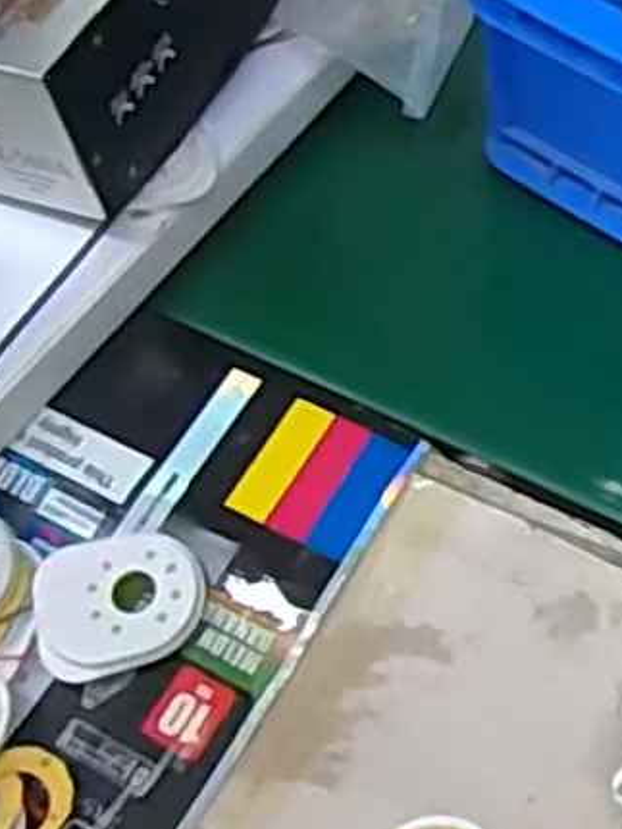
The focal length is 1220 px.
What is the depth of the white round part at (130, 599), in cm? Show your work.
Edges: (31, 604), (205, 604)
True span ≈ 6.2 cm
Span in the image = 205 - 31 = 174 px
Distance from the camera = focal length * true span / span in the image = 1220 * 6.2 / 174 = 43.5 cm
